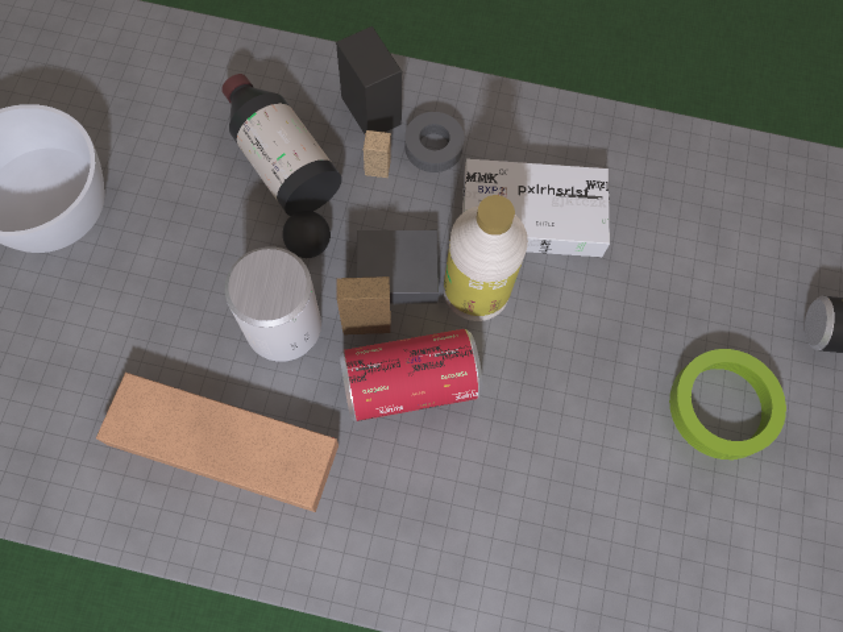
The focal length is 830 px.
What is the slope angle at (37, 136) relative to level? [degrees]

77

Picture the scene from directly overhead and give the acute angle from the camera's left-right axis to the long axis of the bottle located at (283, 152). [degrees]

55

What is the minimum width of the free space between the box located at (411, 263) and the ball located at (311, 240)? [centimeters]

2.6

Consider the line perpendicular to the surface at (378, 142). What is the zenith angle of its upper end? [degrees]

1

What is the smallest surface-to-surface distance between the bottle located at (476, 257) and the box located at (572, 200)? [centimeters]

1.1

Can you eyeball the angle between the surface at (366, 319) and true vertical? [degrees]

0

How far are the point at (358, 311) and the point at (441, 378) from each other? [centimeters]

9.6

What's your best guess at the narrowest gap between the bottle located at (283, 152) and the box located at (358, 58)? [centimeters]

5.6

